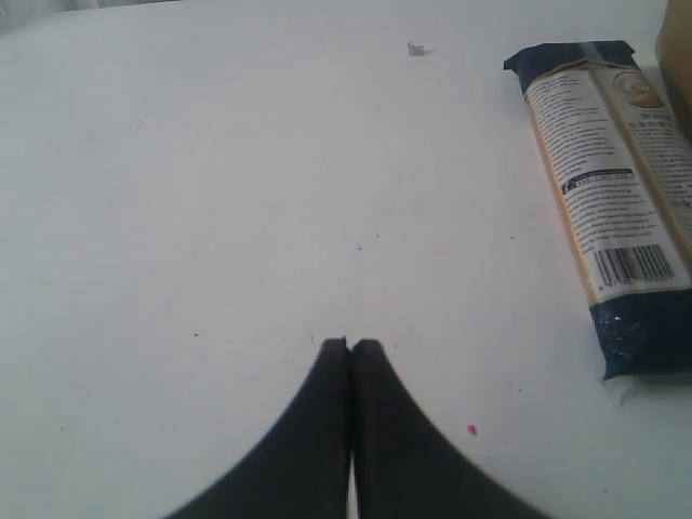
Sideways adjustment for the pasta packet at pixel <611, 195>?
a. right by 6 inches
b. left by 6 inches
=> a
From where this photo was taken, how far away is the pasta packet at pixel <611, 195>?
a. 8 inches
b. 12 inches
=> b
